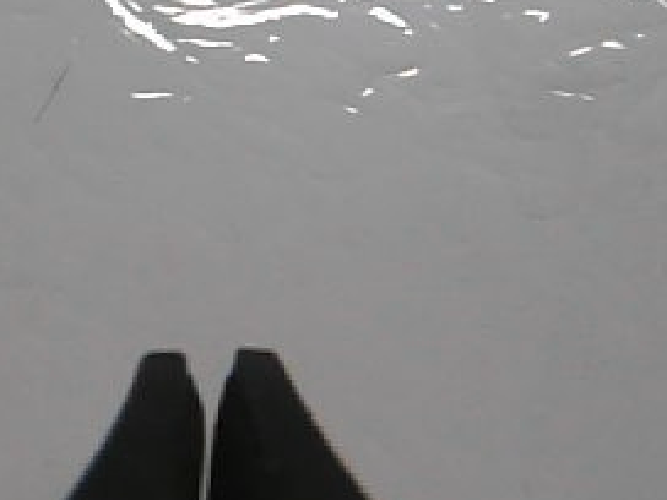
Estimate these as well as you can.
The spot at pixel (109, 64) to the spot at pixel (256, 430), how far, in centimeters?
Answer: approximately 21 centimeters
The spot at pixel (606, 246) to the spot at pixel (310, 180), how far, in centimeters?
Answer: approximately 7 centimeters
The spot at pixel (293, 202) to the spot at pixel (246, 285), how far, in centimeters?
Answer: approximately 2 centimeters
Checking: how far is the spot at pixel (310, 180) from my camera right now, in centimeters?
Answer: approximately 29 centimeters
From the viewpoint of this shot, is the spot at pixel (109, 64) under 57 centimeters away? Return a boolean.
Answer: true
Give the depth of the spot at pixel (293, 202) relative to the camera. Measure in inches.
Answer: approximately 11 inches
